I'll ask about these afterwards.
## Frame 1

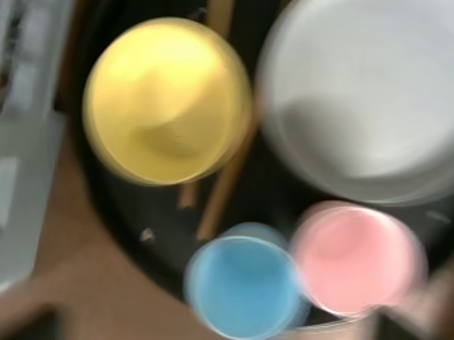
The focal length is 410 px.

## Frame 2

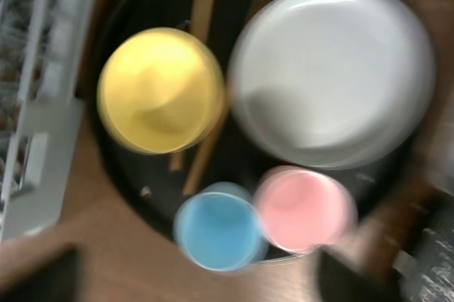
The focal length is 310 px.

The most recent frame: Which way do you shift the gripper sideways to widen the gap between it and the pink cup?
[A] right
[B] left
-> [B] left
